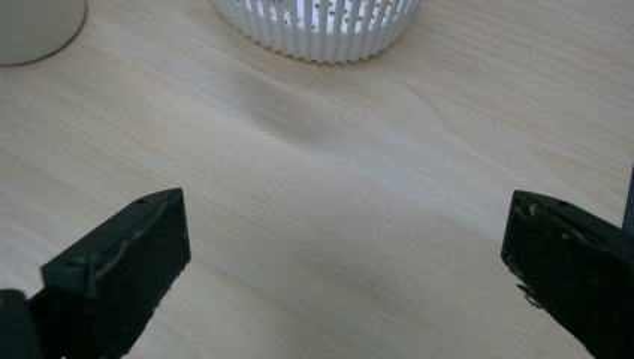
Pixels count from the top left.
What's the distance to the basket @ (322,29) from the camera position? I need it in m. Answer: It's roughly 0.179 metres from the lens.
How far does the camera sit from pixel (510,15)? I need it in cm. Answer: 23.3 centimetres, roughly.
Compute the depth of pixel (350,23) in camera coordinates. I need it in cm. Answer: The camera is 17.5 centimetres from pixel (350,23).
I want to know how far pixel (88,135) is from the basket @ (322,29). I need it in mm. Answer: ~149 millimetres
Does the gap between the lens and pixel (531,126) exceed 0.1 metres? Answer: yes
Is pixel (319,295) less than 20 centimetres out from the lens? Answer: yes
